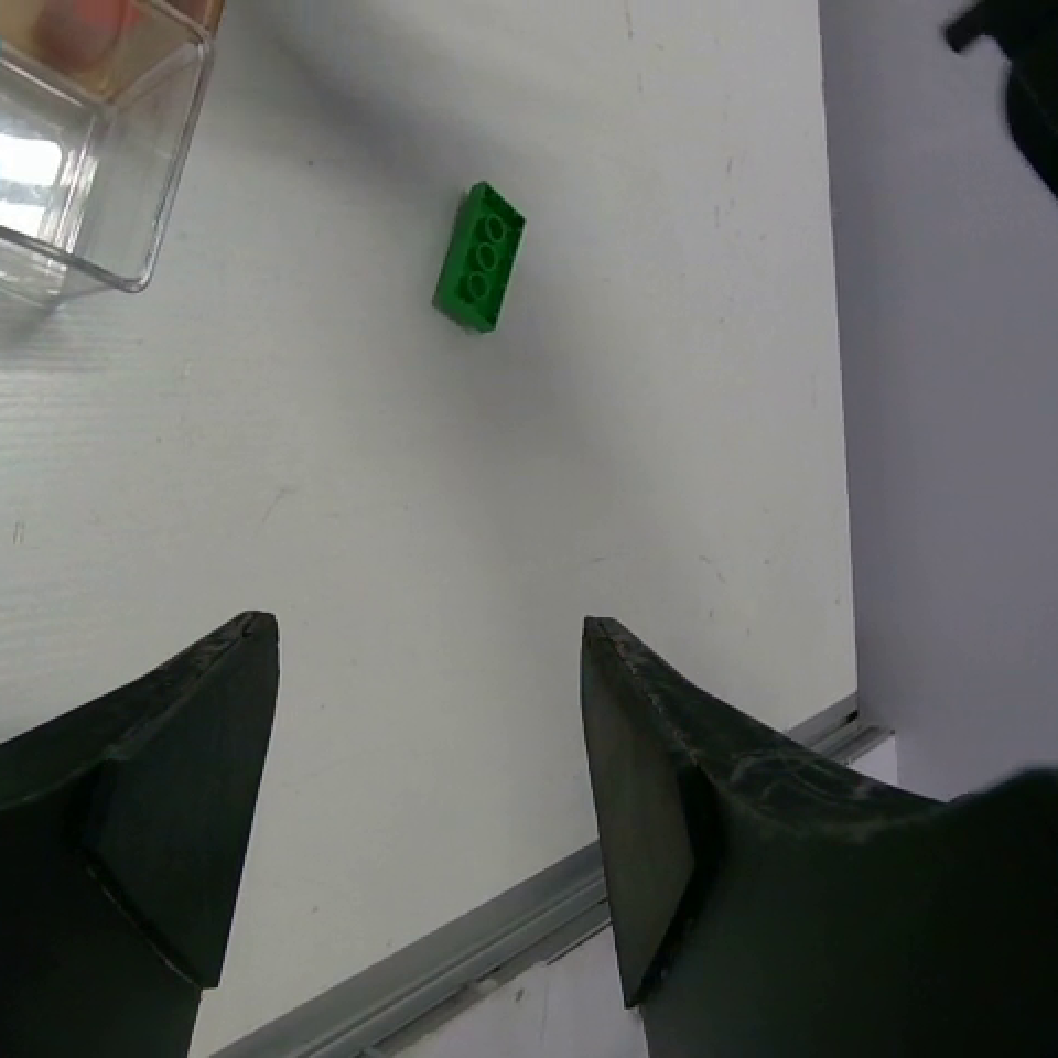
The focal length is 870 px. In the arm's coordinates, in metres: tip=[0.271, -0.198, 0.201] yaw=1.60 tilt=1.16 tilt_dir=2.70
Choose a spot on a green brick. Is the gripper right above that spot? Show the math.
Green brick: pixel (470, 292)
Going straight down, the gripper lands at: (31, 619)
Error right in the picture ~ 0.181 m
Error up in the picture ~ 0.150 m
Picture right, in the arm's axes = (cos(yaw), sin(yaw)) = (cos(1.60), sin(1.60)) = (-0.029, 1.000)
Picture up, in the arm's axes = (-sin(yaw), cos(yaw)) = (-1.000, -0.029)
Move = error right * picture right + error up * picture up = 0.181 * (-0.029, 1.000) + 0.150 * (-1.000, -0.029) = (-0.155, 0.177) m
Goal = tip + move = (0.271, -0.198) + (-0.155, 0.177) = (0.116, -0.021) m
Distance to move = sqrt((-0.155)**2 + 0.177**2) = 0.235 m
Lined up (within 0.02 m)? 0.235 >= 0.02, so no
